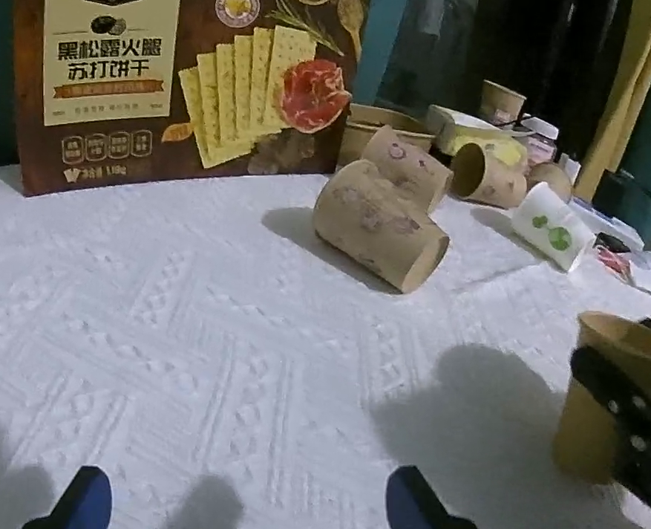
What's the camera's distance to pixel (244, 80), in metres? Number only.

0.40

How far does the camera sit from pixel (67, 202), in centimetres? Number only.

34

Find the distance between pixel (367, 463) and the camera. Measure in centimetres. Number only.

20

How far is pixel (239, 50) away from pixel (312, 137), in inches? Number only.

5

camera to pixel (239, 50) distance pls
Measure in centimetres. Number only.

38

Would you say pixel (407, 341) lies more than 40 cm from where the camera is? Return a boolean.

false

